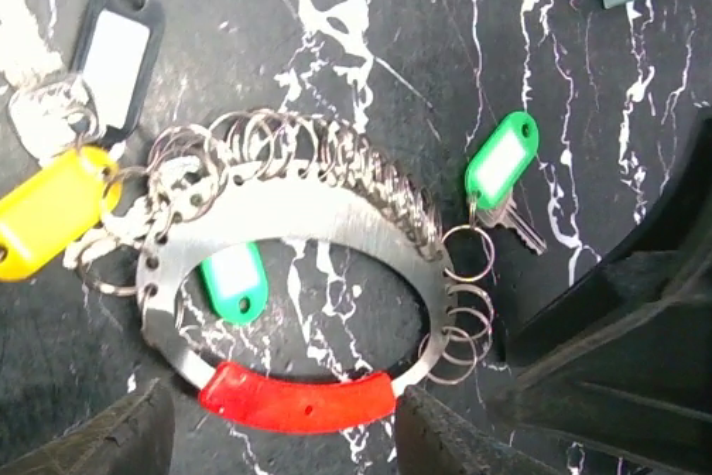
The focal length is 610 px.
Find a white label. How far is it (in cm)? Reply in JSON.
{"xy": [120, 34], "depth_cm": 18.1}
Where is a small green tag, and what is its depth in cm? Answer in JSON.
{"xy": [233, 270], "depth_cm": 20.5}
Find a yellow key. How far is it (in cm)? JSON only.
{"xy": [54, 207], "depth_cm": 17.4}
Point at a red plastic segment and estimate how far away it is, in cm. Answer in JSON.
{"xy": [270, 405], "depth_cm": 21.0}
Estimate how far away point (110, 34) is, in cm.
18.0
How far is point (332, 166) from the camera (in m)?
0.21
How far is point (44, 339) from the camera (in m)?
0.18
